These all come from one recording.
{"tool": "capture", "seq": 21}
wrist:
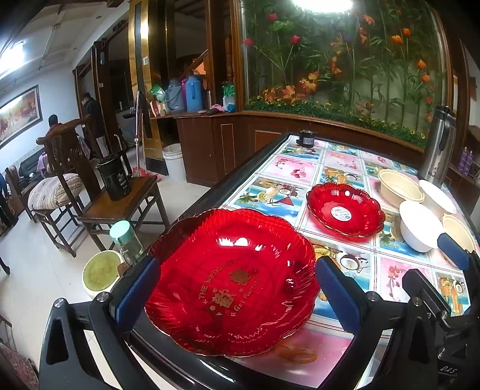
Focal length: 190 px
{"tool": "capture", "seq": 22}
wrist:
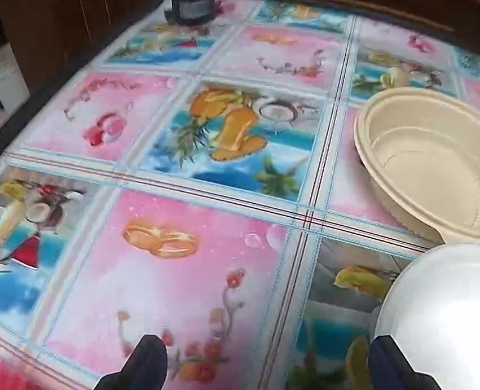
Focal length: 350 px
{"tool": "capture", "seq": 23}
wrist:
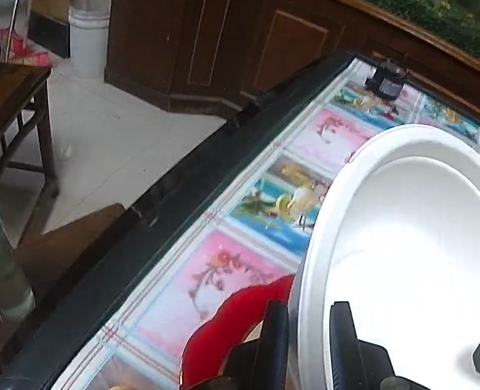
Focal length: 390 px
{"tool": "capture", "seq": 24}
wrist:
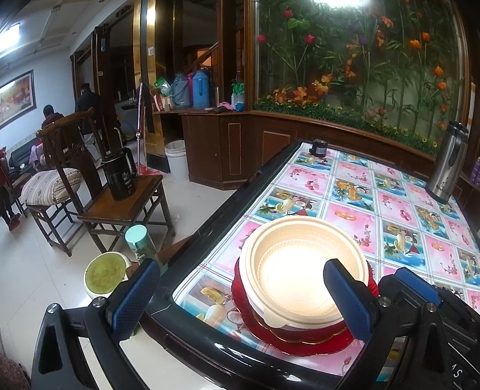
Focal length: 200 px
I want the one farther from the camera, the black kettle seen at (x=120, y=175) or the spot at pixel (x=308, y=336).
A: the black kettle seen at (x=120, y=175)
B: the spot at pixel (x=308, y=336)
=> A: the black kettle seen at (x=120, y=175)
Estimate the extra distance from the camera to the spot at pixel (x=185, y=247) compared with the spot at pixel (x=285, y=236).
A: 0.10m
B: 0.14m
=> A: 0.10m
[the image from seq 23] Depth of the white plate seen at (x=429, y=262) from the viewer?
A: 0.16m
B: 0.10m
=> A: 0.16m
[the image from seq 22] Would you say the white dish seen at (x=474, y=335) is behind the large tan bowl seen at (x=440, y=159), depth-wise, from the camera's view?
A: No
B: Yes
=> A: No
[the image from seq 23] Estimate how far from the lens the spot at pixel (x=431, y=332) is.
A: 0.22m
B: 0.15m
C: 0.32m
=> B: 0.15m
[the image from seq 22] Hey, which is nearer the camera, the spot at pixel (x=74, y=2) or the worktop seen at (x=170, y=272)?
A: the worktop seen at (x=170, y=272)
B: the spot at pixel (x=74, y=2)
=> A: the worktop seen at (x=170, y=272)
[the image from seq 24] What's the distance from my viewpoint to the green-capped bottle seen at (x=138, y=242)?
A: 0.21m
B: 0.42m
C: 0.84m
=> B: 0.42m
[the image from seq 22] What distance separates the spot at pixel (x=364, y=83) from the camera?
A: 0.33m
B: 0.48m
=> A: 0.33m
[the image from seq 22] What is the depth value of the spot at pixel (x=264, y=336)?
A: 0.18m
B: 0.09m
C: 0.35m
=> A: 0.18m
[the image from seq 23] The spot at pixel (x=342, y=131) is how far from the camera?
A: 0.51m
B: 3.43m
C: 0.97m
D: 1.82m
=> A: 0.51m
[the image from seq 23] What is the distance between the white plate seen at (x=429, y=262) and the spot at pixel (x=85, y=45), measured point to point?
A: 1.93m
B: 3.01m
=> A: 1.93m
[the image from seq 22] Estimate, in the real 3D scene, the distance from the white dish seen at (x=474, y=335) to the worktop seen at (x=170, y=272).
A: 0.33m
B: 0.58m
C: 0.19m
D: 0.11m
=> C: 0.19m
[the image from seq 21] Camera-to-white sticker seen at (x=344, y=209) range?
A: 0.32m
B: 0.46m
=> A: 0.32m
